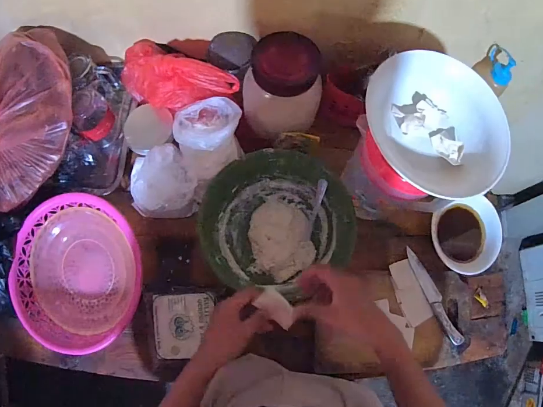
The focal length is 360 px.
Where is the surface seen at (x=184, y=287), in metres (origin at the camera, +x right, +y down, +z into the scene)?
(-0.148, 0.141, 0.585)

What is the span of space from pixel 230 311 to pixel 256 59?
0.358m

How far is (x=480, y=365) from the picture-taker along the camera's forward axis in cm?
121.7

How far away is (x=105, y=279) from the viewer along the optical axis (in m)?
0.581

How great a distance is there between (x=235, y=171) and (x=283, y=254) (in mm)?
159

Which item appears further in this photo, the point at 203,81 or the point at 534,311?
the point at 534,311

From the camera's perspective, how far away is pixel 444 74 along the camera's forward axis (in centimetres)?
40.0

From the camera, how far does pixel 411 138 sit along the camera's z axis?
1.342 ft

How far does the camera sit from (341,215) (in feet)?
1.956

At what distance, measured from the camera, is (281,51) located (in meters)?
0.504

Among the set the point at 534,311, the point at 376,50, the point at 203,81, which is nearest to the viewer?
the point at 203,81

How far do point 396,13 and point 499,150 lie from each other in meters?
0.304

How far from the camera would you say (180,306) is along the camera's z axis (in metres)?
0.543

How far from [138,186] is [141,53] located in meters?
0.235

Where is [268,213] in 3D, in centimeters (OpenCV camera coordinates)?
(-0.5, 1.7, 62.7)

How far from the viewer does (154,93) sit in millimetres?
536

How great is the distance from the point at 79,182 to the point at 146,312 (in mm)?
297

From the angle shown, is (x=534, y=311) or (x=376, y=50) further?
(x=534, y=311)

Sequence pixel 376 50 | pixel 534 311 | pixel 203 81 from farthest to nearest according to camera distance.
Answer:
pixel 534 311 → pixel 376 50 → pixel 203 81

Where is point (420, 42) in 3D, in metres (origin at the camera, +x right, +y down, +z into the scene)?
(0.273, -0.301, 0.576)

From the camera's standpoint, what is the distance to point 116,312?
21.23 inches

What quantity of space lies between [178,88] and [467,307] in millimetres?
637
